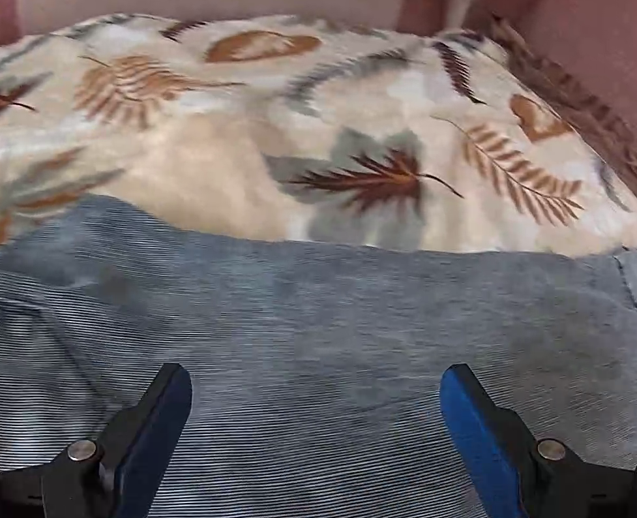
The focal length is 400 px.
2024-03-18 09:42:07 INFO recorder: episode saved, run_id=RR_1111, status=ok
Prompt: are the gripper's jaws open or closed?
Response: open

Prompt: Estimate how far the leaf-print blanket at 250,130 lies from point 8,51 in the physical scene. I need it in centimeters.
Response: 41.5

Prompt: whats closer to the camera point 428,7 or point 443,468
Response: point 443,468

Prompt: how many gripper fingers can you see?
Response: two

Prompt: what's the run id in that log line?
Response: RR_1111

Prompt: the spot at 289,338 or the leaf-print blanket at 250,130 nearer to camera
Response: spot at 289,338

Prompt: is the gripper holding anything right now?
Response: no, nothing between the jaws

